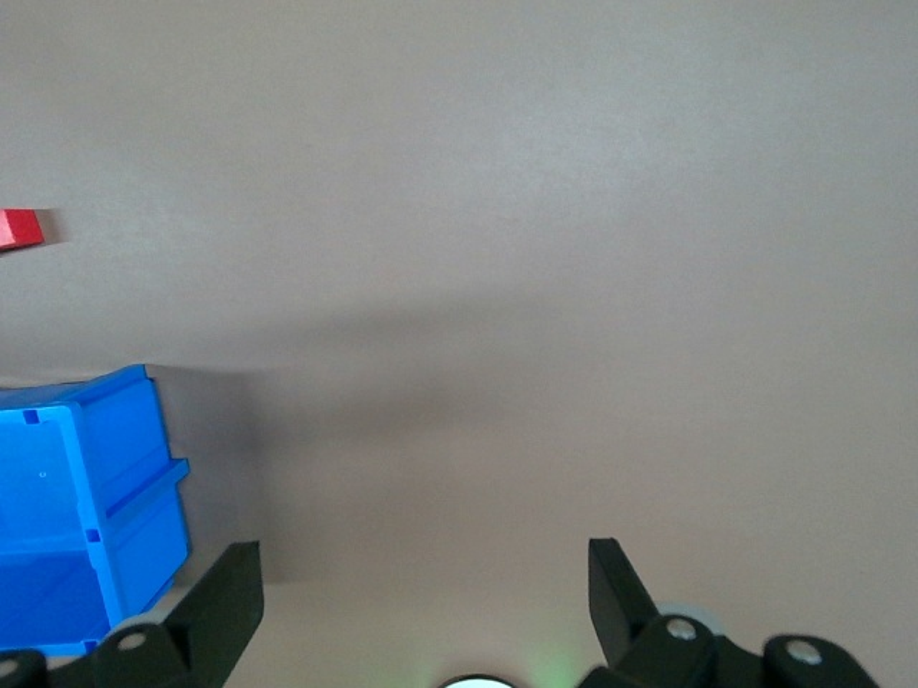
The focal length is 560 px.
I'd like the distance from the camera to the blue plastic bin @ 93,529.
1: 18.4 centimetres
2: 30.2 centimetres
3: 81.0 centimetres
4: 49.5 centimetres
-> 4
